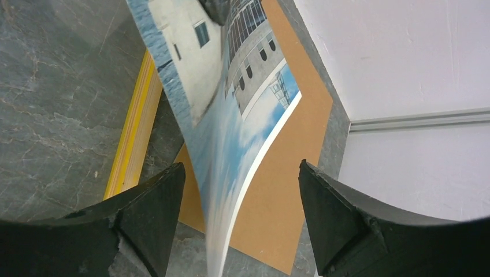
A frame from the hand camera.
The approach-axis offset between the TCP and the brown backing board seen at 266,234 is 5.1 centimeters.
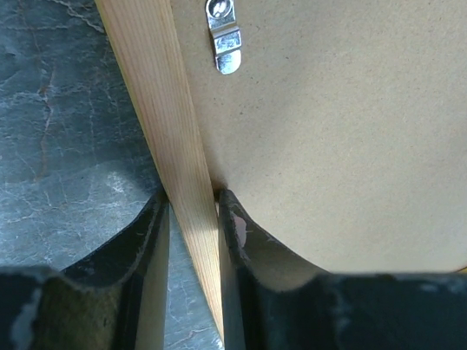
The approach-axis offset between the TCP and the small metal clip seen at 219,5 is 1.6 centimeters.
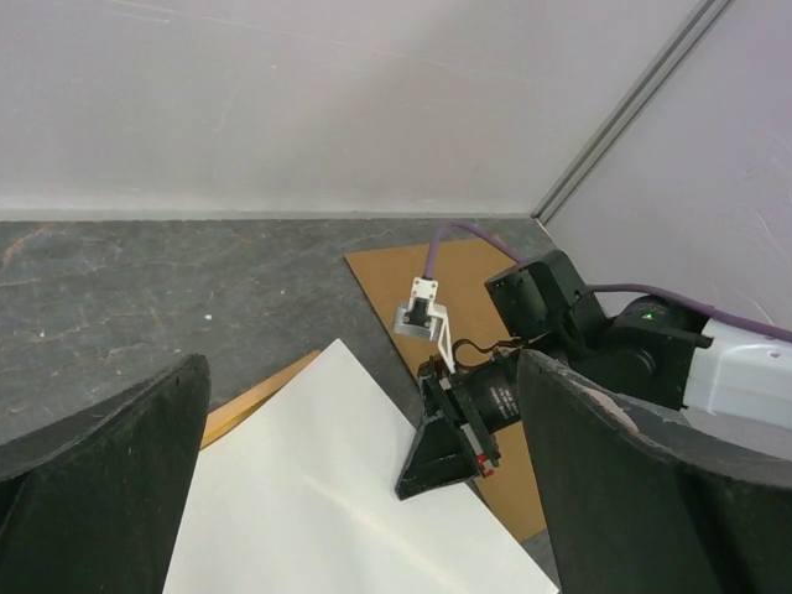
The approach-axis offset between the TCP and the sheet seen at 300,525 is 6.7 centimeters.
